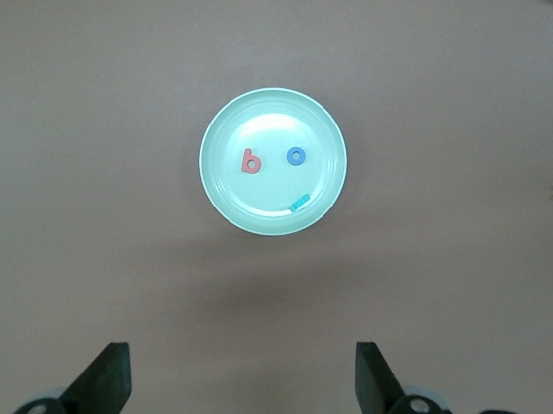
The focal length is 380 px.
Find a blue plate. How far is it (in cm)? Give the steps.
Pixel: (272, 154)
Opposite edges: (199, 161), (346, 161)
Size in the image = 346 − 199 = 147 px
Actual size ≈ 19.8 cm
Distance = focal length × actual size ÷ size in the image = 380 × 19.8 ÷ 147 = 51.2 cm
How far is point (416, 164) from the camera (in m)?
0.541
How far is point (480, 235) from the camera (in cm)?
55.8
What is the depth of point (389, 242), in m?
0.559
